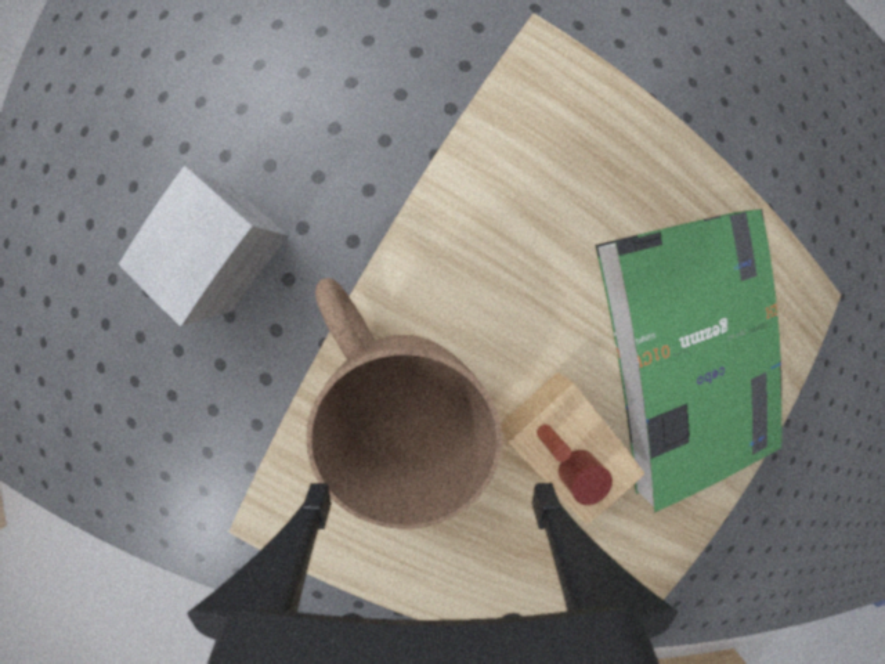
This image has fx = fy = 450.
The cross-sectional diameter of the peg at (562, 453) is 0.9 centimeters.
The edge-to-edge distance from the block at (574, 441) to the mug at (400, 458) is 1.8 centimeters.
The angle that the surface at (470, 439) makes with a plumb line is 4 deg.
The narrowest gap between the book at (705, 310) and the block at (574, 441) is 0.4 centimeters.
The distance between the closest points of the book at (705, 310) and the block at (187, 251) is 17.8 centimeters.
